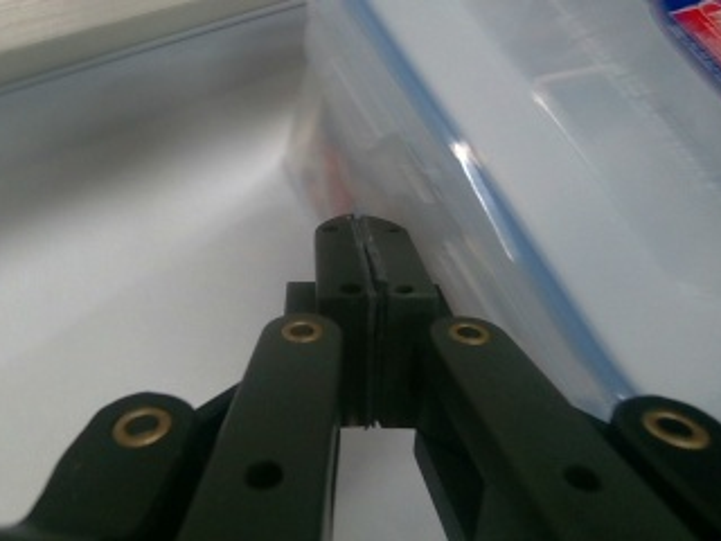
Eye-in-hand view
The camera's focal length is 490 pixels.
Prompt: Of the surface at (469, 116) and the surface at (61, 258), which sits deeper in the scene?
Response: the surface at (469, 116)

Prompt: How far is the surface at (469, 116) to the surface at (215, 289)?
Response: 12.0 cm

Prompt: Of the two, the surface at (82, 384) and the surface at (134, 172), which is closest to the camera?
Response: the surface at (82, 384)

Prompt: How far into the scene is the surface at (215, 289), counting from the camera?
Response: 13.1 cm

